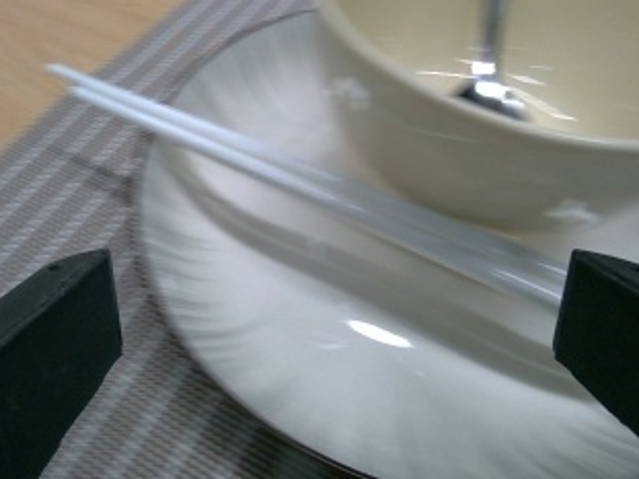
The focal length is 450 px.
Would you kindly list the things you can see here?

I can see a plate, a bowl with a shiny metal utensil in it, a pair of thin whitish sticks, a striped mat and two dark gripper fingers.

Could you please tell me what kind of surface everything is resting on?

The items rest on a grey striped, woven-looking placemat, with a light wooden surface visible at the corner.

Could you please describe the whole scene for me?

This is a slightly blurry close-up of a table setting, with a cream bowl standing on a white plate with a dark rim. A shiny metal utensil is in the bowl, and two thin whitish sticks, which look like chopsticks, lie across the plate in front of it. The dark fingers of a gripper show at the left and right edges.

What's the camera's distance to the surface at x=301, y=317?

13.3 cm

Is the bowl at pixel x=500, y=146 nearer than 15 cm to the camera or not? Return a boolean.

true

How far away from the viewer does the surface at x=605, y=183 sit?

9.7 cm

